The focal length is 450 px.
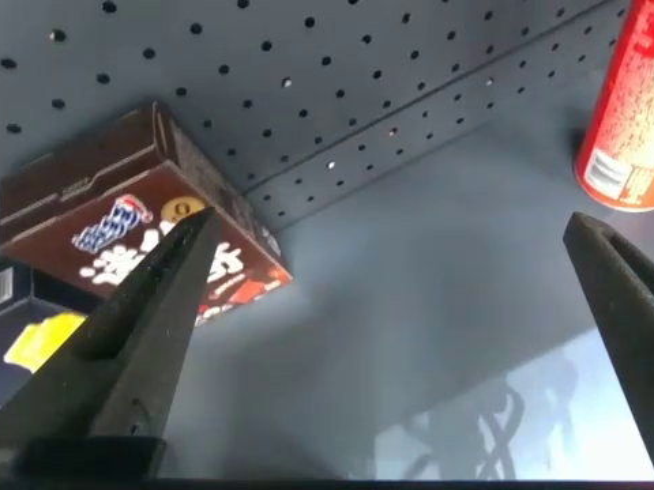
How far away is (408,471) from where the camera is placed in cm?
24.6

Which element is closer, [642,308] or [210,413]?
[642,308]

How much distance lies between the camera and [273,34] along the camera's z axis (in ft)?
0.742

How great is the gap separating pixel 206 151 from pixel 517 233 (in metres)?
0.199

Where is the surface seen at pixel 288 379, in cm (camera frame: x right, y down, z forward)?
(-2.5, 8.6, 29.0)

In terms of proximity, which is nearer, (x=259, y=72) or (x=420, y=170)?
(x=259, y=72)

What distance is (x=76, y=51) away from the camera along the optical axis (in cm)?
20.2

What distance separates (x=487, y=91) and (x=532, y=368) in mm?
184

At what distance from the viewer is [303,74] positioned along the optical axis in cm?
24.8

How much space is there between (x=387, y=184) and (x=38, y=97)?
214 mm

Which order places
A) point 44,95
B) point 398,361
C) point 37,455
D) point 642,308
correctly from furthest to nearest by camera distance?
point 398,361
point 44,95
point 642,308
point 37,455

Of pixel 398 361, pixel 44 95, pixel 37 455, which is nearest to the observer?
pixel 37 455

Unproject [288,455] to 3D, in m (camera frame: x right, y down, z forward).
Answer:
(-0.023, 0.126, 0.270)

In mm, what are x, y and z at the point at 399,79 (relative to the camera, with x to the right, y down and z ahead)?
(45, -101, 273)

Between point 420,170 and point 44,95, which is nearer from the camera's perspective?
point 44,95

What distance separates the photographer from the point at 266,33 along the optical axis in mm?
224

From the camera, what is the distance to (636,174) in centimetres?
23.9

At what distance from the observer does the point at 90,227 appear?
216mm

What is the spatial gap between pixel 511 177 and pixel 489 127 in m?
0.046

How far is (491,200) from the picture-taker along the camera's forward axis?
0.985 feet

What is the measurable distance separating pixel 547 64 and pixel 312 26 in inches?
6.85

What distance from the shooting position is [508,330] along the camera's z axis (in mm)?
261

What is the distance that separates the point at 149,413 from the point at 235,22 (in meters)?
0.188
